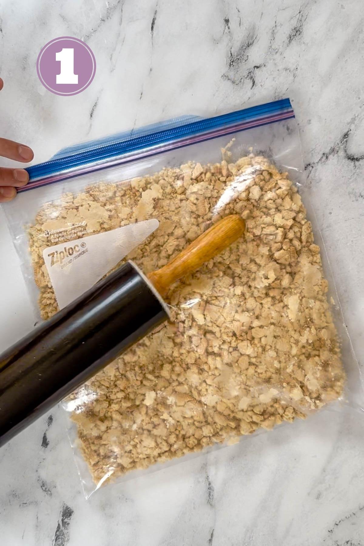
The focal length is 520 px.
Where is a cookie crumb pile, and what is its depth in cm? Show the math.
Pixel: (214, 311)
Edge pixels: (176, 456), (228, 153)
Apparent size = √((228 − 176)² + (456 − 153)²) = 307 px
True size ≈ 26.7 cm
Distance from the camera = focal length × true size ÷ apparent size = 520 × 26.7 ÷ 307 = 45.2 cm
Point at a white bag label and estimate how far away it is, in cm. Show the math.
Pixel: (91, 259)
Edge pixels: (51, 281), (157, 220)
Apparent size = √((157 − 51)² + (281 − 220)²) = 122 px
True size ≈ 10.9 cm
Distance from the camera = focal length × true size ÷ apparent size = 520 × 10.9 ÷ 122 = 46.5 cm
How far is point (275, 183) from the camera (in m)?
0.450
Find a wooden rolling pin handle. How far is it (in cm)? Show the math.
Pixel: (199, 252)
Edge pixels: (154, 286), (243, 219)
Apparent size = √((243 − 154)² + (286 − 219)²) = 111 px
True size ≈ 9.1 cm
Distance from the camera = focal length × true size ÷ apparent size = 520 × 9.1 ÷ 111 = 42.6 cm
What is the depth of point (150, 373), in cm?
45.7
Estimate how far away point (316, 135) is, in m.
0.481
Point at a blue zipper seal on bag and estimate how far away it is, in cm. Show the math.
Pixel: (153, 142)
Edge pixels: (18, 190), (291, 107)
Apparent size = √((291 − 18)² + (190 − 107)²) = 285 px
True size ≈ 25.5 cm
Distance from the camera = focal length × true size ÷ apparent size = 520 × 25.5 ÷ 285 = 46.5 cm
